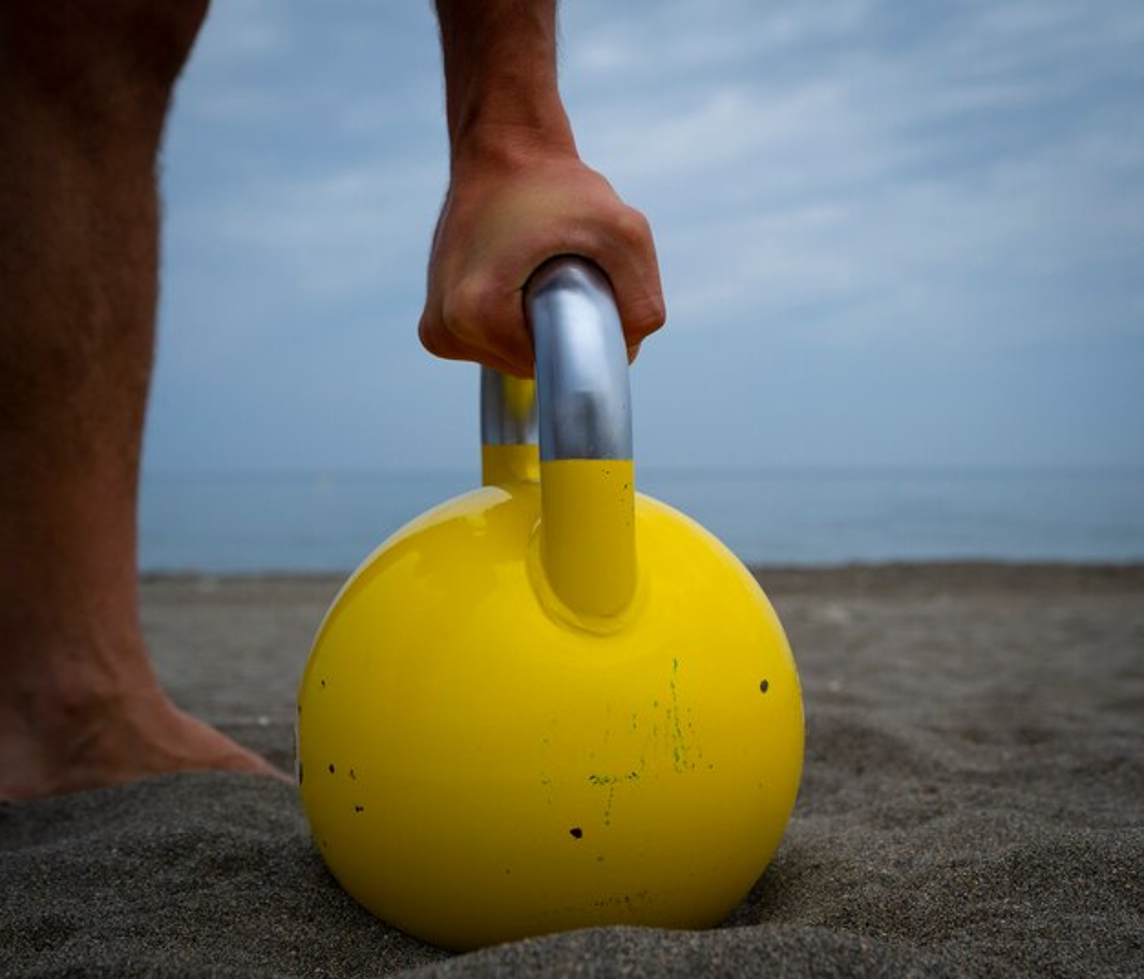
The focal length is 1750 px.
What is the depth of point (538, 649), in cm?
68.0
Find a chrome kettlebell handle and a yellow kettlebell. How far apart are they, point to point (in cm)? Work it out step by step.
Chrome kettlebell handle: pixel (572, 439), depth ≈ 68.0 cm
Yellow kettlebell: pixel (550, 680), depth ≈ 67.6 cm
Gap in the image plane ≈ 9.4 cm
Depth gap = 68.0 - 67.6 = 0.4 cm
Total distance = √(gap in the image plane² + depth gap²) = √(9.4² + 0.4²) = 9.4 cm
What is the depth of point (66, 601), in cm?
98.9
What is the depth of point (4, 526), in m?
0.97
